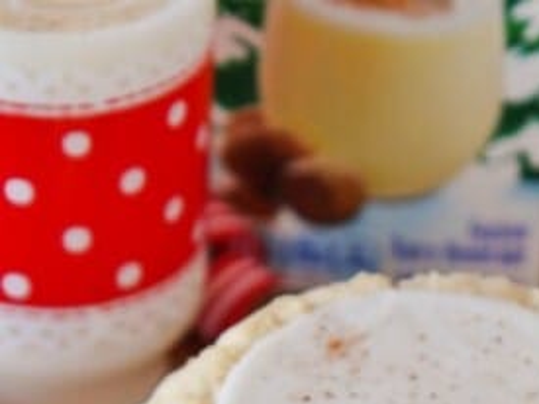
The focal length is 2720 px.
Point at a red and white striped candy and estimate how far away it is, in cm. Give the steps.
Pixel: (234, 291)
Endpoints: (200, 334), (257, 259)
Span in pixels = √((257 - 200)² + (334 - 259)²) = 94 px
Real span ≈ 1.6 cm
Distance = focal length · real span / span in pixels = 2720 · 1.6 / 94 = 46.3 cm
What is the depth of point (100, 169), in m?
0.42
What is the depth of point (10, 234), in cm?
42.7
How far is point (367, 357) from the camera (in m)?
0.40
